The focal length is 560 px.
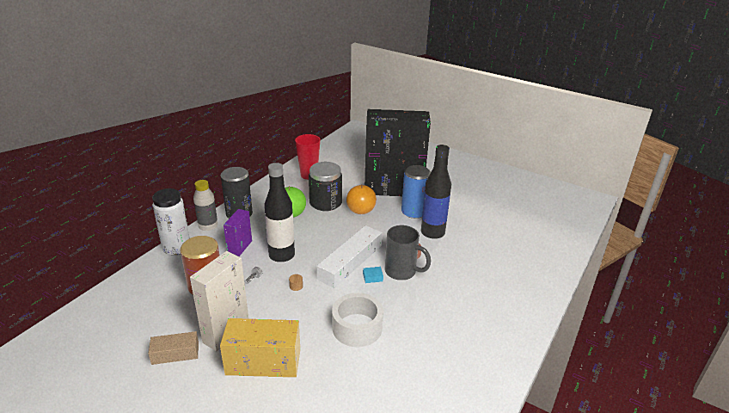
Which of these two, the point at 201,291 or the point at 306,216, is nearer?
the point at 201,291

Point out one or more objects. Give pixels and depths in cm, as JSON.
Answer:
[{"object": "box", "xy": [260, 348], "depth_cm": 96.5}, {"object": "bottle", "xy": [437, 196], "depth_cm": 129.2}, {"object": "jar", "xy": [325, 186], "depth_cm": 139.6}]

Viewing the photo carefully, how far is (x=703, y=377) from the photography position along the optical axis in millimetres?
2058

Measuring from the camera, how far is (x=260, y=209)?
1.444 meters

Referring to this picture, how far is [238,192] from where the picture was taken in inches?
53.11

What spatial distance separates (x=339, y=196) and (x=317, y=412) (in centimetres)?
61.3

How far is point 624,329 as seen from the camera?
2.404m

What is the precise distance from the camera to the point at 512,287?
1.220 m

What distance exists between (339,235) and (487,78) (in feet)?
2.053

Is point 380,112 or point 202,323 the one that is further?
point 380,112

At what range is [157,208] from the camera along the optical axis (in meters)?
1.210

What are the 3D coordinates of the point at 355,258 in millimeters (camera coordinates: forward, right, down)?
(1238, -20, 114)

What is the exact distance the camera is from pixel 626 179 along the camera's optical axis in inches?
59.08

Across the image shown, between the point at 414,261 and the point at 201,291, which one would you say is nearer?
the point at 201,291

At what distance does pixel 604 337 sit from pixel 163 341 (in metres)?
1.941

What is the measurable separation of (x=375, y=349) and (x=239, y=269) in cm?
29.5

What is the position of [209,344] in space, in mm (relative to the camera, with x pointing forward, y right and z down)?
(1054, -290, 258)

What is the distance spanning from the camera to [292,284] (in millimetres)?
1185
